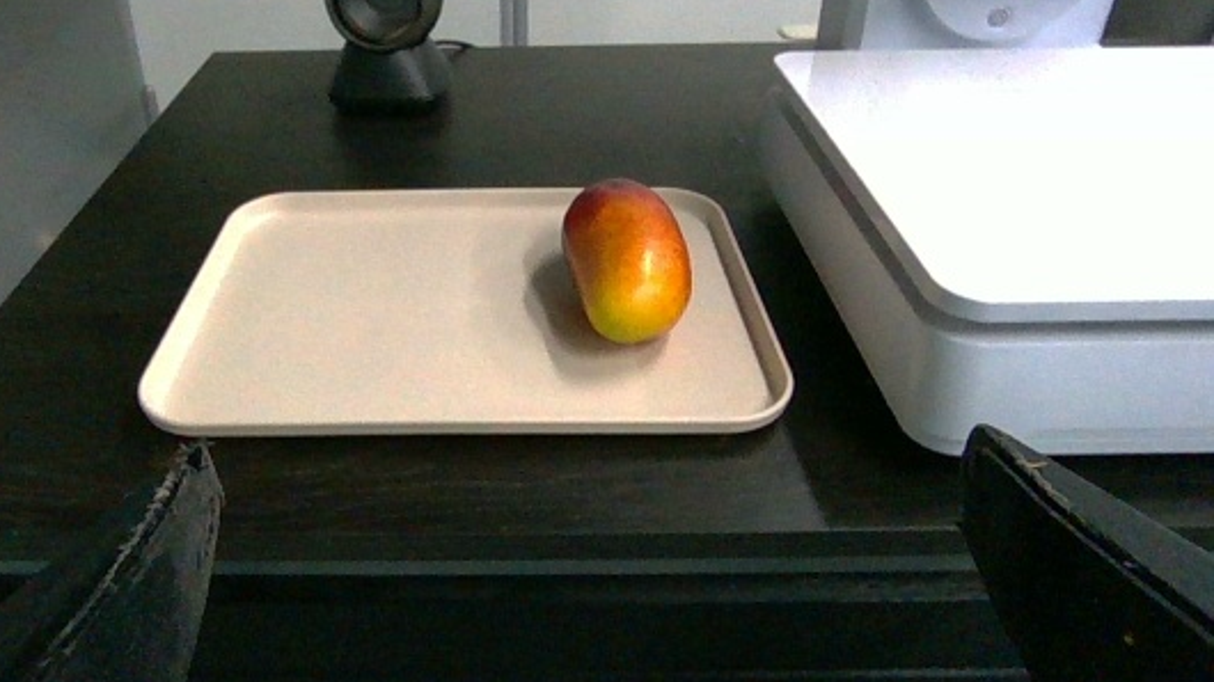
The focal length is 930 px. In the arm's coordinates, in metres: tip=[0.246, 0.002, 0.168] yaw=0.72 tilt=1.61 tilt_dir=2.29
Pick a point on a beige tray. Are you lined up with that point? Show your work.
Beige tray: pixel (369, 323)
Spot straight below the gripper: below the image
Gap right in the image ≈ -0.076 m
Gap up in the image ≈ 0.332 m
Image right, in the arm's axes = (cos(yaw), sin(yaw)) = (cos(0.72), sin(0.72)) = (0.752, 0.659)
Image up, in the arm's axes = (-sin(yaw), cos(yaw)) = (-0.659, 0.752)
Move = gap right · image right + gap up · image up = -0.076 · (0.752, 0.659) + 0.332 · (-0.659, 0.752) = (-0.276, 0.200) m
Target = tip + move = (0.246, 0.002) + (-0.276, 0.200) = (-0.030, 0.202) m
Distance to move = √((-0.276)² + 0.200²) = 0.341 m
Lined up (within 0.02 m)? 0.341 ≥ 0.02, so no
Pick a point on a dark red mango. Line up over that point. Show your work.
Dark red mango: pixel (626, 259)
Spot straight below the gripper: below the image
Gap right in the image ≈ 0.053 m
Gap up in the image ≈ 0.310 m
Image right, in the arm's axes = (cos(yaw), sin(yaw)) = (cos(0.72), sin(0.72)) = (0.752, 0.659)
Image up, in the arm's axes = (-sin(yaw), cos(yaw)) = (-0.659, 0.752)
Move = gap right · image right + gap up · image up = 0.053 · (0.752, 0.659) + 0.310 · (-0.659, 0.752) = (-0.164, 0.268) m
Target = tip + move = (0.246, 0.002) + (-0.164, 0.268) = (0.082, 0.270) m
Distance to move = √((-0.164)² + 0.268²) = 0.314 m
Lined up before moving (within 0.02 m)? 0.314 ≥ 0.02, so no
